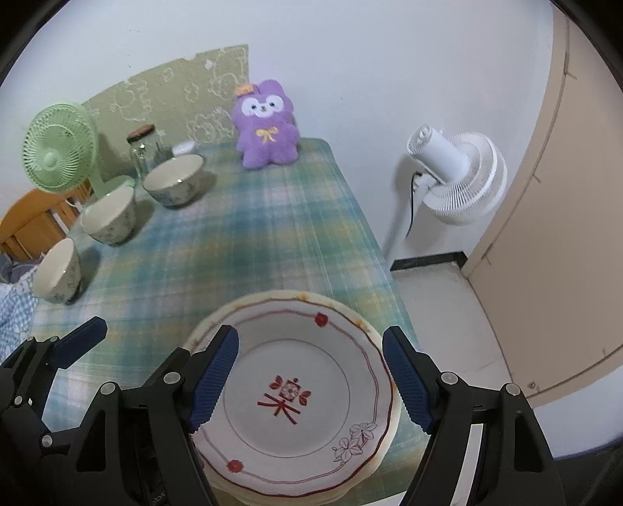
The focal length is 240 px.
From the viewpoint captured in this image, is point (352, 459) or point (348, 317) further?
point (348, 317)

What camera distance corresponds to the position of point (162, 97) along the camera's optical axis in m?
0.400

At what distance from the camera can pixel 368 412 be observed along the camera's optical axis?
0.166 m

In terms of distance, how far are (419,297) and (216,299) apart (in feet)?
3.518

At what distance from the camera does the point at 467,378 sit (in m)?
0.838

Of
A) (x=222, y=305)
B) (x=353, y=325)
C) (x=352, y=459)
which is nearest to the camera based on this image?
(x=352, y=459)

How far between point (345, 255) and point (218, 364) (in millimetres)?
259

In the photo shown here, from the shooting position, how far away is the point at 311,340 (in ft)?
0.719

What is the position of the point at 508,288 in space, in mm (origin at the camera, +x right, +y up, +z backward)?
(954, -106, -860)

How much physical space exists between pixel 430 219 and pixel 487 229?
0.364 m

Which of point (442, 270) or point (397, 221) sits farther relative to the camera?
point (442, 270)

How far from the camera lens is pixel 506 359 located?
855 millimetres

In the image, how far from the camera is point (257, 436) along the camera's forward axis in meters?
0.167

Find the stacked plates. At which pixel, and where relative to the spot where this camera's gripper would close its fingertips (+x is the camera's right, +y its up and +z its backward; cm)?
(296, 409), offset (-1.3, -8.9, -5.5)

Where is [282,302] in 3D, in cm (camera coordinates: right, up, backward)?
(-2.7, -3.6, -23.3)

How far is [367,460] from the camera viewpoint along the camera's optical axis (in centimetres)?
13.3

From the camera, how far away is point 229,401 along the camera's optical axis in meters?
0.188

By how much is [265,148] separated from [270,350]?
396mm
